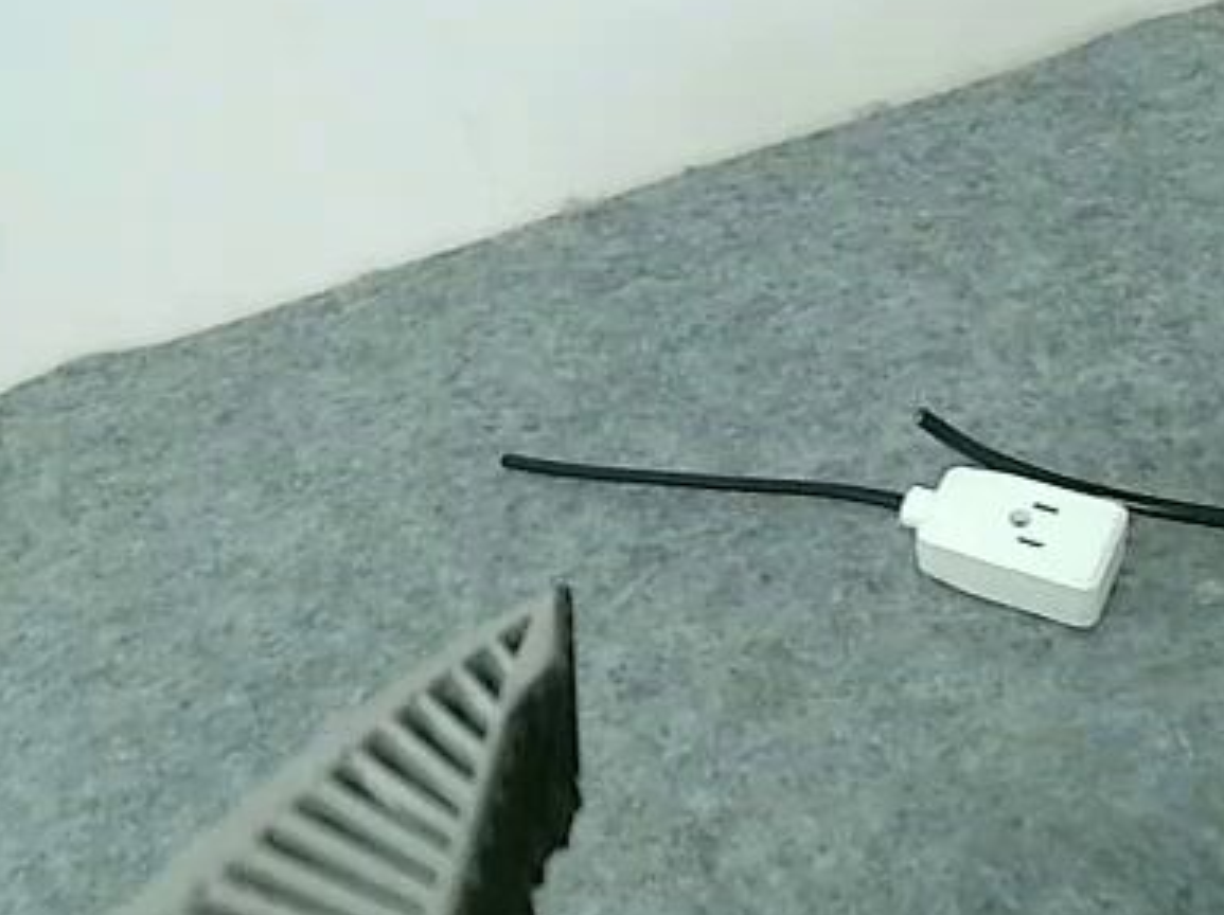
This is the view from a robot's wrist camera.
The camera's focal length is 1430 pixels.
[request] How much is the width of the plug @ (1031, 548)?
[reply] Side to side, the width of the plug @ (1031, 548) is about 3cm.
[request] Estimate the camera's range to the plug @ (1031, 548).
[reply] The plug @ (1031, 548) is at a depth of 37cm.
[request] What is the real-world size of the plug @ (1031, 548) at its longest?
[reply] From one end to the other, the plug @ (1031, 548) is roughly 6cm.
